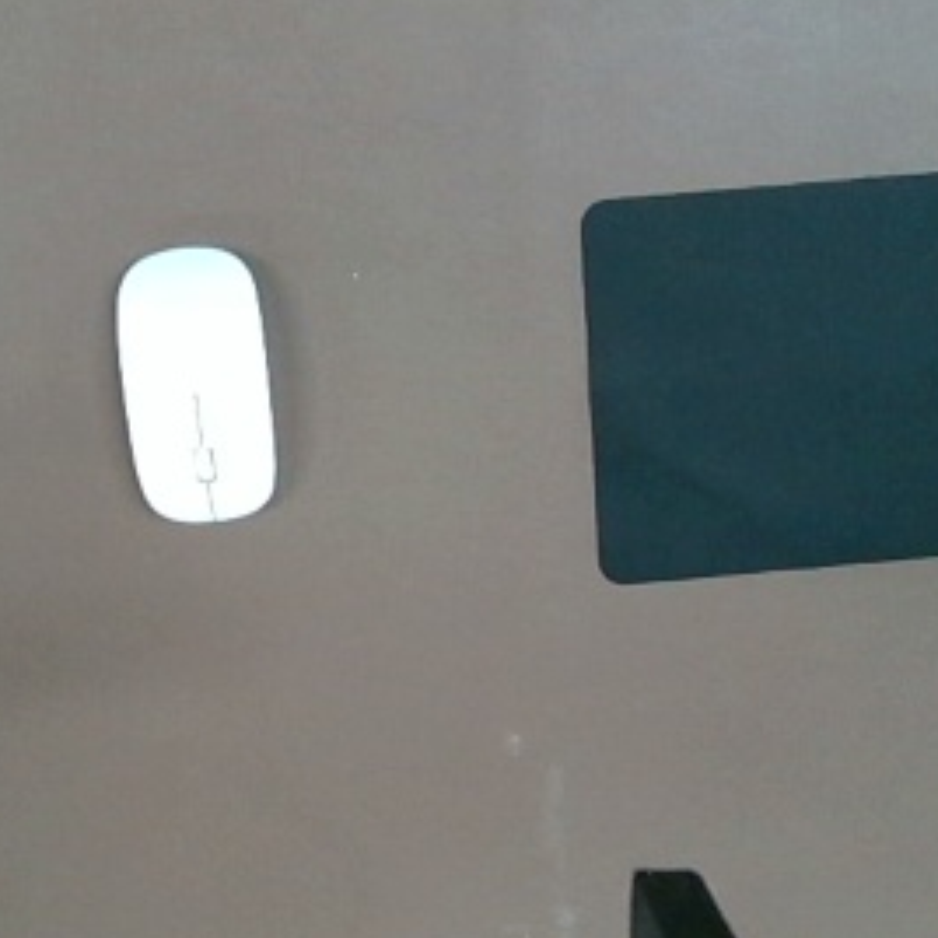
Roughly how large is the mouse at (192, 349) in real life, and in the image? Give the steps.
Physical span ≈ 11.2 cm
Edge pixels: (181, 248), (211, 523)
Apparent span = √((211 - 181)² + (523 - 248)²) = 277 px
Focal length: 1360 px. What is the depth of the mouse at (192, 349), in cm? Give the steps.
Depth = focal length × physical span / apparent span = 1360 × 11.2 / 277 = 55.0 cm
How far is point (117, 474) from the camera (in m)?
0.563
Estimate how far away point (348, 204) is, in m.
0.546
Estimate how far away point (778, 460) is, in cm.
56.5
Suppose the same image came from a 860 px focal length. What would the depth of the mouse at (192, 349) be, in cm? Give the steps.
Depth = focal length × physical span / apparent span = 860 × 11.2 / 277 = 34.8 cm
